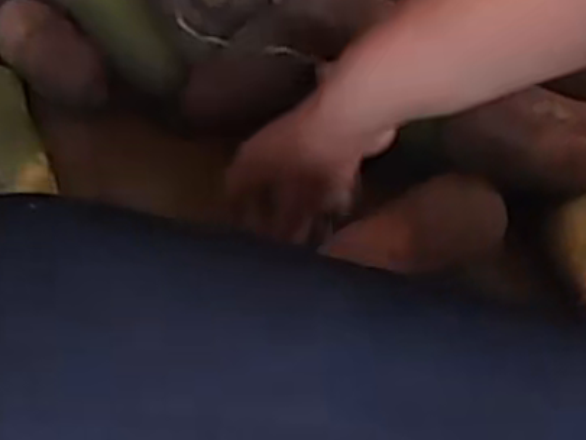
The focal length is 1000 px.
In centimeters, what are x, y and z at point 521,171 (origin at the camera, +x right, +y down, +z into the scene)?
(16.3, -3.5, 74.5)

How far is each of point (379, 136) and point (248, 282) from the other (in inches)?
11.85

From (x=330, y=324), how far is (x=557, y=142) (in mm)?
522

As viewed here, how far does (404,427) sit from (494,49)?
239mm

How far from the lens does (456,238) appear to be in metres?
0.728

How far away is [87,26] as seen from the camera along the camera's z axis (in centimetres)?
81.6

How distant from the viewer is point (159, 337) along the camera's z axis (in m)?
0.218

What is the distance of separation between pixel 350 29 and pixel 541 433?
0.518 m

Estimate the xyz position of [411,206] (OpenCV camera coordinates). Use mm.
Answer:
(83, -10, 727)

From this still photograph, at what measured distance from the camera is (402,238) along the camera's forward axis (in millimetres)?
713

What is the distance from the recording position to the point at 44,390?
203 millimetres

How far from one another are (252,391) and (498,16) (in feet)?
0.818

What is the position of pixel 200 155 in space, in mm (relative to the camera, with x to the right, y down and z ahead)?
(-77, -53, 827)

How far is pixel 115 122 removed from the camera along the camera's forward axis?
2.729 feet

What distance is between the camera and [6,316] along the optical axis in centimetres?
20.7

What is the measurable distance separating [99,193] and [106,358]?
25.99 inches

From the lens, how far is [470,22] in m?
0.429

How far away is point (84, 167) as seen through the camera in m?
0.850
